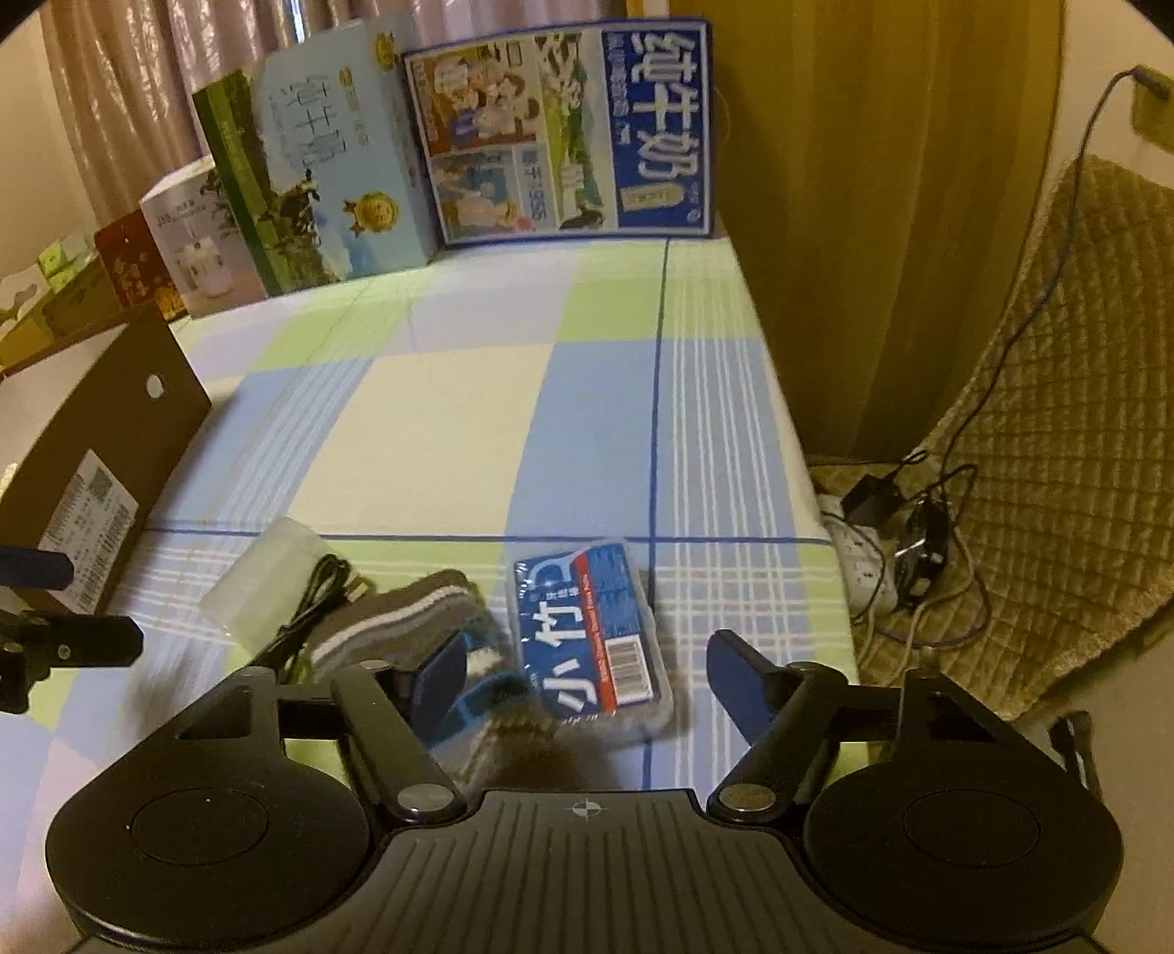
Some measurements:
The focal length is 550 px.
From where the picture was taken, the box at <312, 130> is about 37.7 centimeters away.
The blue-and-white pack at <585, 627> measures 5.3 centimeters across.
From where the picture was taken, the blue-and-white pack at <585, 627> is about 21.5 centimeters away.
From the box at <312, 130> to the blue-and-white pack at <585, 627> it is 50.1 centimeters.
